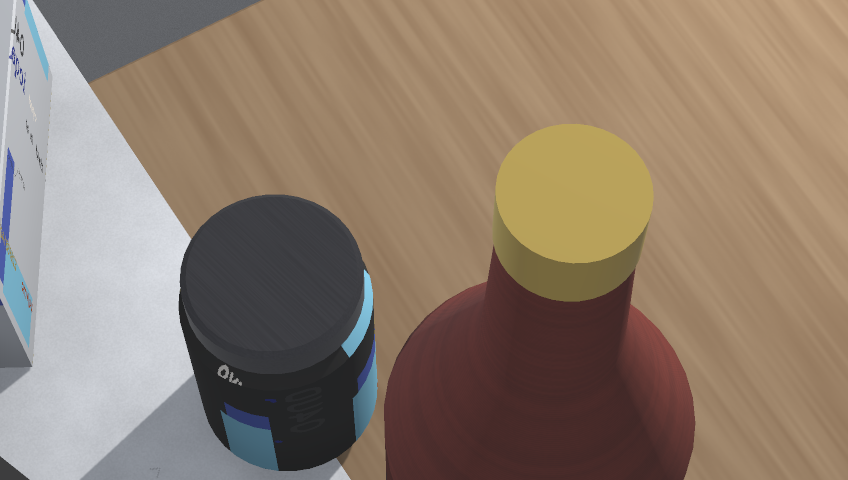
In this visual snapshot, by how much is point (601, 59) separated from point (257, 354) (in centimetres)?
22.7

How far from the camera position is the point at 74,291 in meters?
0.680

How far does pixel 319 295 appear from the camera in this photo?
22.45 inches

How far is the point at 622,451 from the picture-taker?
42.6cm

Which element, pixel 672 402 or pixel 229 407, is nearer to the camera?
pixel 672 402

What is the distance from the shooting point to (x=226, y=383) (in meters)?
0.583

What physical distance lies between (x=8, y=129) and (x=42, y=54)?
73 millimetres

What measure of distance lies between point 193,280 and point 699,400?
0.195 m

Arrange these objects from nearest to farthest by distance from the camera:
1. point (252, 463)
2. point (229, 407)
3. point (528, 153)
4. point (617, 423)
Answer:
point (528, 153) < point (617, 423) < point (229, 407) < point (252, 463)

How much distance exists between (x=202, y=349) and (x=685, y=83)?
0.239m

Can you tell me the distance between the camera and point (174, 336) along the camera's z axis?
0.672 meters

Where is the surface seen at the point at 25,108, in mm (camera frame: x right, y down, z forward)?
(-140, -46, 665)

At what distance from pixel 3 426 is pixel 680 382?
29.2 centimetres

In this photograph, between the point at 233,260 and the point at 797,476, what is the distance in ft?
0.707

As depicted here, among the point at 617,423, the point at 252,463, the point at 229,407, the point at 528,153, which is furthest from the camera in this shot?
the point at 252,463

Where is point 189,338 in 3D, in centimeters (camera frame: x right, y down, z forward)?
(-7.3, 3.1, 58.4)

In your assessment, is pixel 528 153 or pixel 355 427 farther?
pixel 355 427

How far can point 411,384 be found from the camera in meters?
0.447

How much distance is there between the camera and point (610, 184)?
1.175ft

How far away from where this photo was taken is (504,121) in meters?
0.714

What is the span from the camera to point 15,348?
0.651 meters

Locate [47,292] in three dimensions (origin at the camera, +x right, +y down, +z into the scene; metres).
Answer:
(-0.136, 0.019, 0.680)

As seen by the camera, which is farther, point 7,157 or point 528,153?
point 7,157
